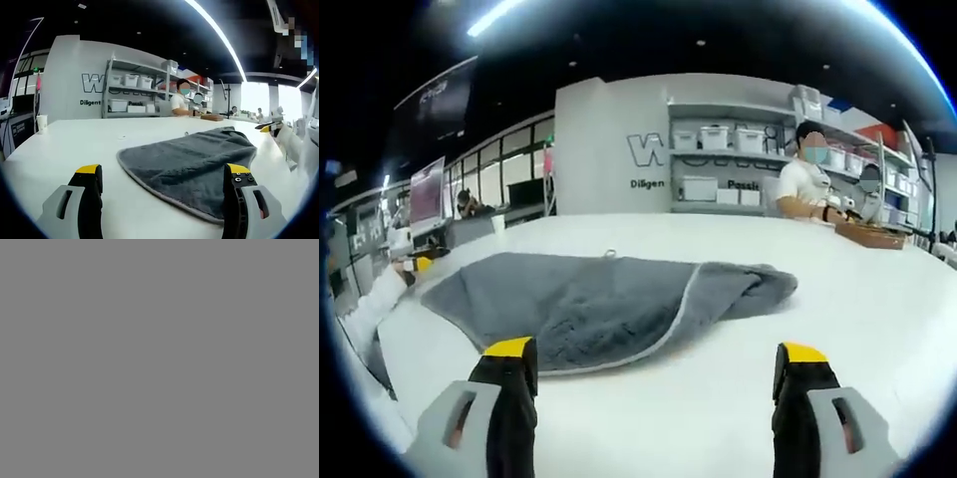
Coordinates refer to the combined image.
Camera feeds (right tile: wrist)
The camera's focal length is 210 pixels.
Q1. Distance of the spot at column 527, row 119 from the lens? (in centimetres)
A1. Maybe 304.8 cm.

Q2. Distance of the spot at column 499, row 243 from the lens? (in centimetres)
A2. Maybe 64.9 cm.

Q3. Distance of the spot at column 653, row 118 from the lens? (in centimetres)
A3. Maybe 245.7 cm.

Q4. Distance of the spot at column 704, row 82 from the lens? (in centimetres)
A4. Maybe 217.9 cm.

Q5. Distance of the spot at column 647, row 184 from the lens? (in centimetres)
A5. Maybe 275.1 cm.

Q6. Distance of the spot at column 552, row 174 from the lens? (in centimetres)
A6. Maybe 261.5 cm.

